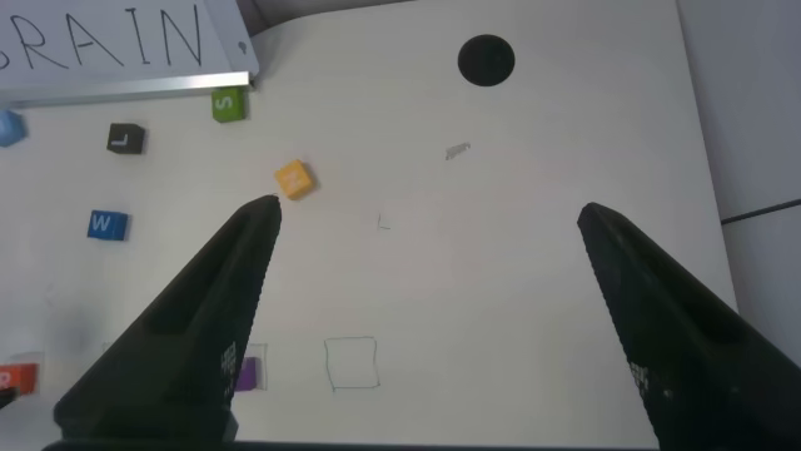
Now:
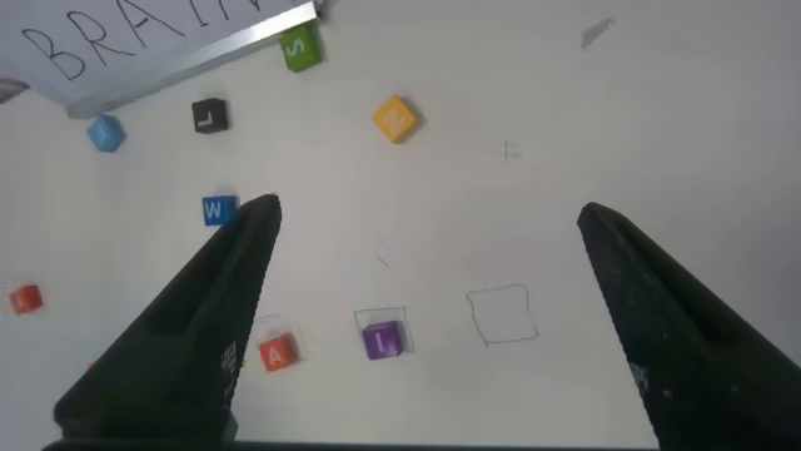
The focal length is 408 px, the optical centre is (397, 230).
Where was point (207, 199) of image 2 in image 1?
[97, 212]
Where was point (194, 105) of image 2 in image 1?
[113, 126]
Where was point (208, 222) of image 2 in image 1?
[91, 234]
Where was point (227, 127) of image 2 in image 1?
[140, 152]
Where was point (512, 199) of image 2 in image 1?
[377, 263]
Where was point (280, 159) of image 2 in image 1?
[184, 191]
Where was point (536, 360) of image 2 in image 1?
[373, 408]
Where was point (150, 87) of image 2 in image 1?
[73, 99]
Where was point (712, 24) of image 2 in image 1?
[530, 165]
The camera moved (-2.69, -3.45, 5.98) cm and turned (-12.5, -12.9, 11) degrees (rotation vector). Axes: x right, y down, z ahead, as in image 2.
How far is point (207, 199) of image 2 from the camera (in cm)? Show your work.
In image 1: (97, 212)
Lens distortion: small
Corrected for the turn = (97, 212) rotated by (12.5, 12.9, -11) degrees = (210, 173)
Parallax in y = 173 − 199 = -26 px
Pixels from centre = 173 − 230 = -57 px
Depth = (focal length × move down − pixels from centre × move ahead) / parallax = (408 × (-3.45) − (-57) × 5.98) / (-26) = (-1407.6 − (-340.86)) / (-26) = -1066.74 / (-26) = 41.0 cm
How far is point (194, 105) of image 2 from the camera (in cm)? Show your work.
In image 1: (113, 126)
Lens distortion: small
Corrected for the turn = (113, 126) rotated by (12.5, 12.9, -11) degrees = (199, 91)
Parallax in y = 91 − 105 = -14 px
Pixels from centre = 91 − 230 = -139 px
Depth = (focal length × move down − pixels from centre × move ahead) / parallax = (408 × (-3.45) − (-139) × 5.98) / (-14) = (-1407.6 − (-831.22)) / (-14) = -576.38 / (-14) = 41.2 cm
